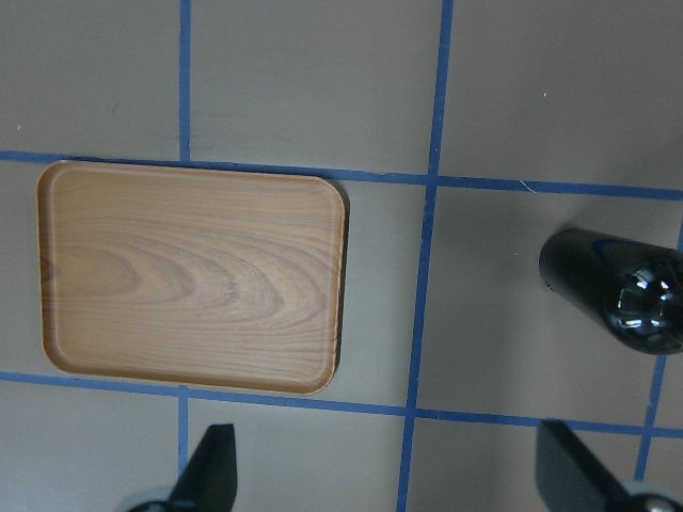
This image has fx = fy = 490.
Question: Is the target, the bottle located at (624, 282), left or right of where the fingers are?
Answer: Right.

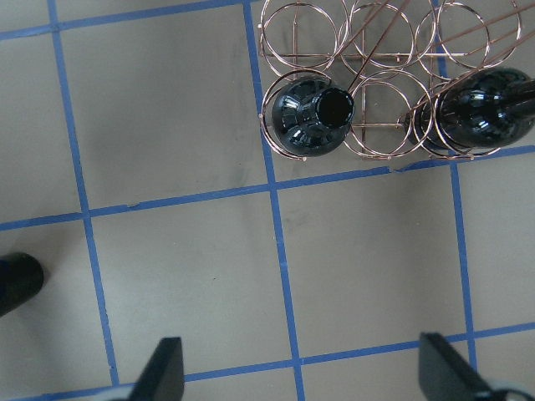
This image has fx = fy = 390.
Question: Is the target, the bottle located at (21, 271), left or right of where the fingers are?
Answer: Left.

